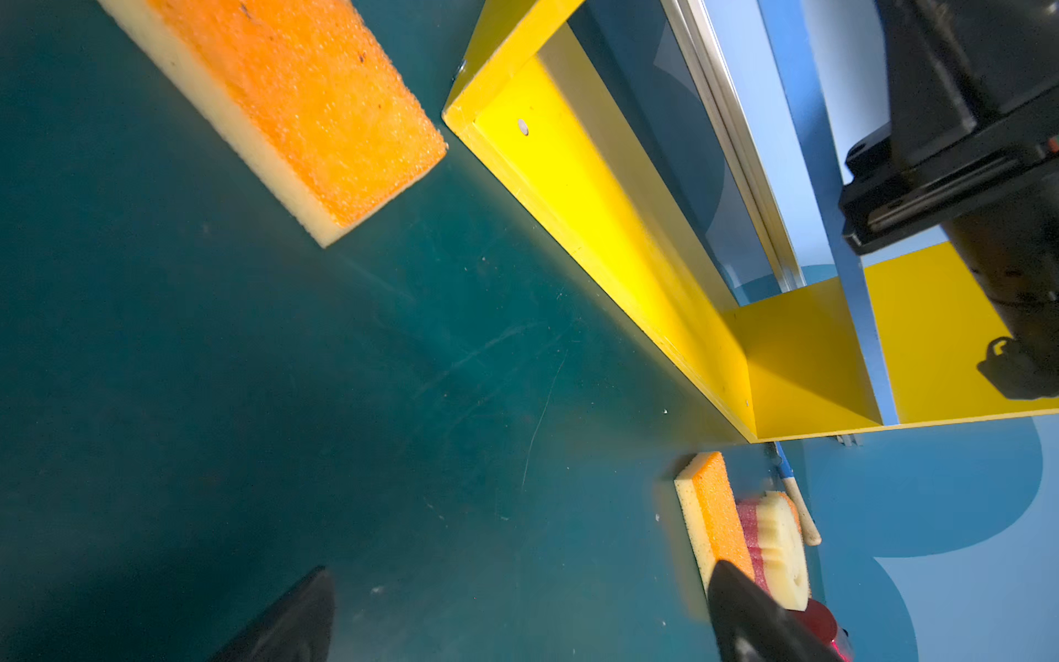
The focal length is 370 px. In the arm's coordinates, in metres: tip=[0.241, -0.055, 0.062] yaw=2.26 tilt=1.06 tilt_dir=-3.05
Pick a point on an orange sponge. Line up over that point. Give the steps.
Orange sponge: at (284, 70)
Where the gripper would land: (401, 563)
Gap right in the picture ≈ -0.069 m
Gap up in the picture ≈ 0.140 m
Picture right, in the arm's axes = (cos(yaw), sin(yaw)) = (cos(2.26), sin(2.26)) = (-0.636, 0.772)
Picture up, in the arm's axes = (-sin(yaw), cos(yaw)) = (-0.772, -0.636)
Move = gap right × picture right + gap up × picture up = -0.069 × (-0.636, 0.772) + 0.140 × (-0.772, -0.636) = (-0.064, -0.142) m
Target = tip + move = (0.241, -0.055) + (-0.064, -0.142) = (0.177, -0.197) m
Length of the move = √((-0.064)² + (-0.142)²) = 0.156 m
Lined up already (within 0.02 m)? 0.156 ≥ 0.02, so no
